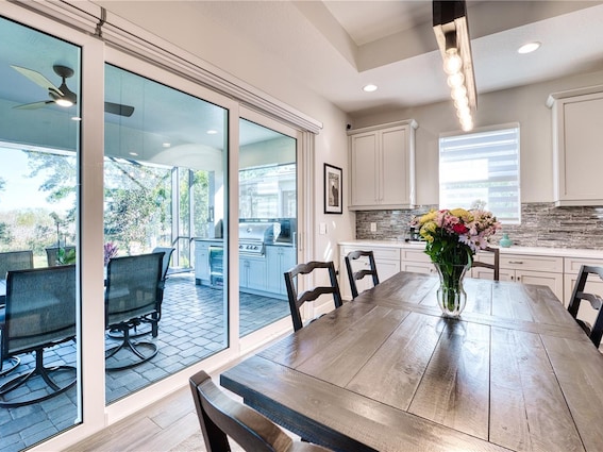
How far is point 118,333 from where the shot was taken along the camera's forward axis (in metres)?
2.05

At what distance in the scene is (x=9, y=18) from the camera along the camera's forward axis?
1367mm

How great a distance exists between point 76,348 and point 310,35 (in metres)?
2.80

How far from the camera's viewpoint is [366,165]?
413 centimetres

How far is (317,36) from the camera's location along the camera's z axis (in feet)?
8.16

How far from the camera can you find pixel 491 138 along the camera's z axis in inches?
141

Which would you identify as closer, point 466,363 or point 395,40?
point 466,363

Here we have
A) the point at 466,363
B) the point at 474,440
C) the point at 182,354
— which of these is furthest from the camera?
the point at 182,354

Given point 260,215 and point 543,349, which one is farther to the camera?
point 260,215

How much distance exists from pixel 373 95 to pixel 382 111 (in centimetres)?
59

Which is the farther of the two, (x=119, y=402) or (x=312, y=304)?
(x=312, y=304)

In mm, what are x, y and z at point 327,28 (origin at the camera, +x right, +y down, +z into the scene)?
(219, -1716, 2524)

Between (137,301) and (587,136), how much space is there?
4305mm

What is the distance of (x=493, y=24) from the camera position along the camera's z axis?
241cm

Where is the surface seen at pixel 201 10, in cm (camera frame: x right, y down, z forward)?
(-74, -159, 213)

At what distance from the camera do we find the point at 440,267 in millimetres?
1487

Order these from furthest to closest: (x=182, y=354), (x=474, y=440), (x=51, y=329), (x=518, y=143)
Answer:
(x=518, y=143)
(x=182, y=354)
(x=51, y=329)
(x=474, y=440)

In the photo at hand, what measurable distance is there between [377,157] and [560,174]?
1950mm

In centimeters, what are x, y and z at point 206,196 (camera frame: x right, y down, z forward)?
(-82, -26, 250)

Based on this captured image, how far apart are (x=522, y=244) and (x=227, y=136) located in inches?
135

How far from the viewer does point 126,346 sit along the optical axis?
211 centimetres

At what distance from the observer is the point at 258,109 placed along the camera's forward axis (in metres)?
2.75

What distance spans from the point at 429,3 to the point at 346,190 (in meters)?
2.27
